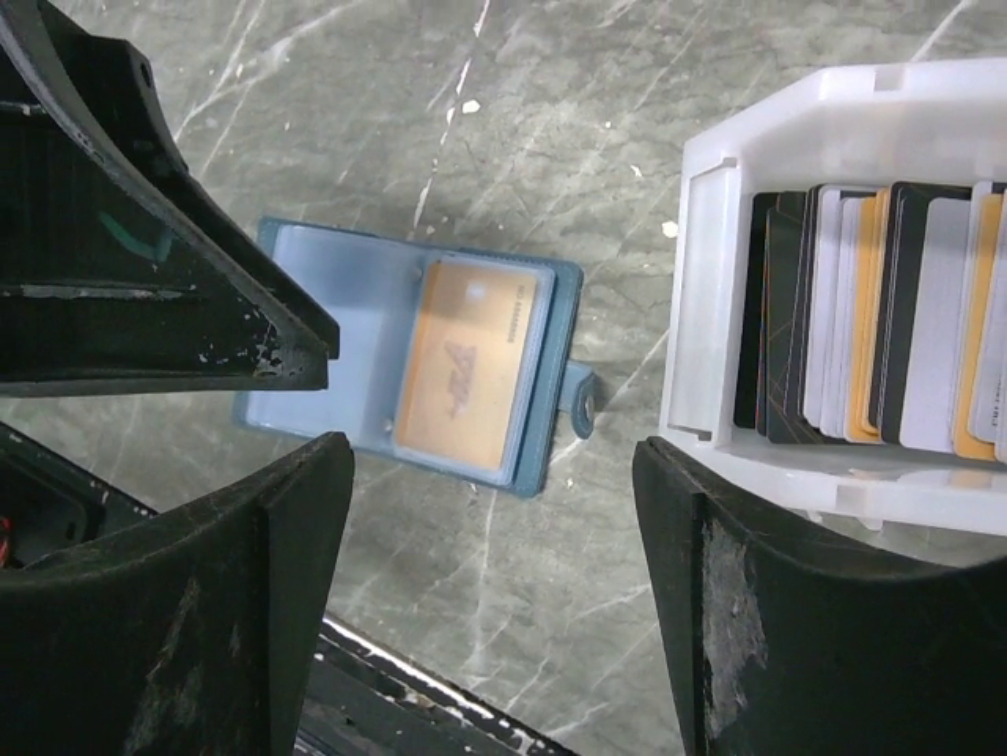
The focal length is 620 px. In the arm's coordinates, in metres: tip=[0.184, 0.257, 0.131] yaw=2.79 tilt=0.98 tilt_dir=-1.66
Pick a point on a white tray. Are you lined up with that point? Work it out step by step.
White tray: at (704, 300)
Spot straight below the gripper: (610, 427)
Gap right in the image ≈ 0.041 m
Gap up in the image ≈ 0.046 m
Image right, in the arm's axes = (cos(yaw), sin(yaw)) = (cos(2.79), sin(2.79)) = (-0.939, 0.344)
Image up, in the arm's axes = (-sin(yaw), cos(yaw)) = (-0.344, -0.939)
Move = gap right × image right + gap up × image up = 0.041 × (-0.939, 0.344) + 0.046 × (-0.344, -0.939) = (-0.054, -0.029) m
Goal = tip + move = (0.184, 0.257) + (-0.054, -0.029) = (0.130, 0.228) m
Length of the move = √((-0.054)² + (-0.029)²) = 0.061 m
Lined up (within 0.02 m)? 0.061 ≥ 0.02, so no
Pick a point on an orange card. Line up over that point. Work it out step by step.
Orange card: at (469, 370)
Spot straight below the gripper: (610, 427)
Gap right in the image ≈ -0.060 m
Gap up in the image ≈ 0.024 m
Image right, in the arm's axes = (cos(yaw), sin(yaw)) = (cos(2.79), sin(2.79)) = (-0.939, 0.344)
Image up, in the arm's axes = (-sin(yaw), cos(yaw)) = (-0.344, -0.939)
Move = gap right × image right + gap up × image up = -0.060 × (-0.939, 0.344) + 0.024 × (-0.344, -0.939) = (0.048, -0.043) m
Goal = tip + move = (0.184, 0.257) + (0.048, -0.043) = (0.232, 0.214) m
Length of the move = √(0.048² + (-0.043)²) = 0.064 m
Lined up before the move (within 0.02 m)? 0.064 ≥ 0.02, so no
